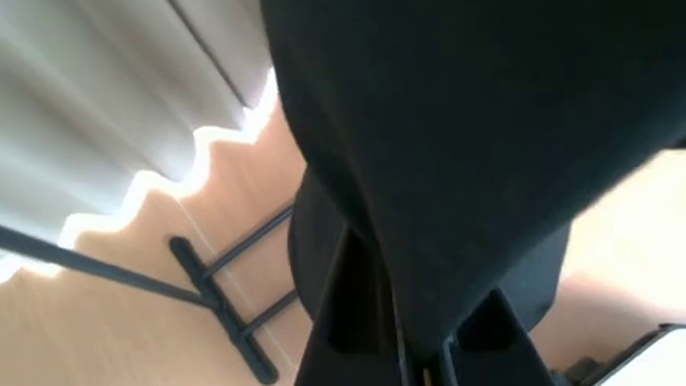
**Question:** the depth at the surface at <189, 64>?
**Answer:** 1095 millimeters

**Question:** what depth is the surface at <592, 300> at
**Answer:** 1023 millimeters

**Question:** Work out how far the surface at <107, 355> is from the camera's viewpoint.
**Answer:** 1181 millimeters

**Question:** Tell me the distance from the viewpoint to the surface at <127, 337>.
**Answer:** 1189 millimeters

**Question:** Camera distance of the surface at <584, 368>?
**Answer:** 919 millimeters

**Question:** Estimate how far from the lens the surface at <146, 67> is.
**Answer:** 1033 millimeters

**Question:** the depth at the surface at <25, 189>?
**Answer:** 1074 millimeters

